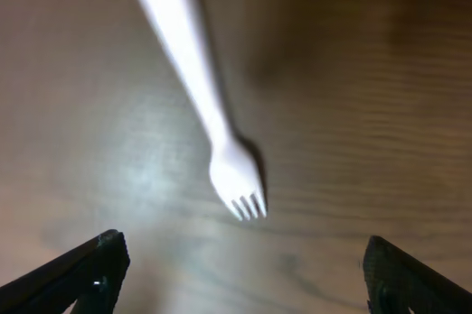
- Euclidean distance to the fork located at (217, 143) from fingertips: 8 centimeters
